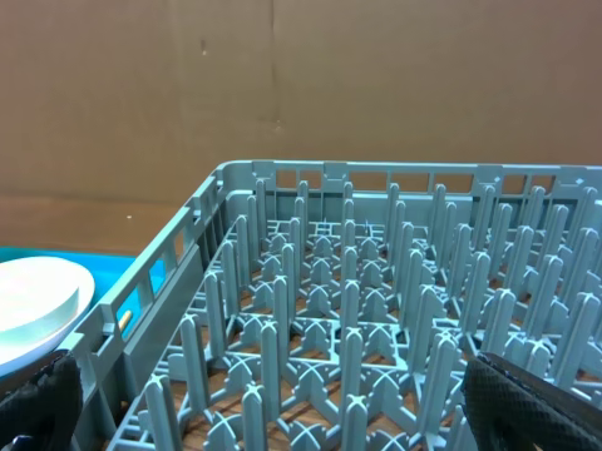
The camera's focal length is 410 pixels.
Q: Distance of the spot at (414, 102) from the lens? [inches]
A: Approx. 21.6 in.
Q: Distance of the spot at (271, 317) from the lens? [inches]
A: Approx. 14.8 in.
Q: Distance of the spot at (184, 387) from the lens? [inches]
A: Approx. 12.2 in.
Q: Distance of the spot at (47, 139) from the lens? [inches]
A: Approx. 25.9 in.
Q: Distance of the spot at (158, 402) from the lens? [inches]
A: Approx. 8.2 in.
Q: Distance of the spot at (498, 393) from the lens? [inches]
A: Approx. 3.3 in.
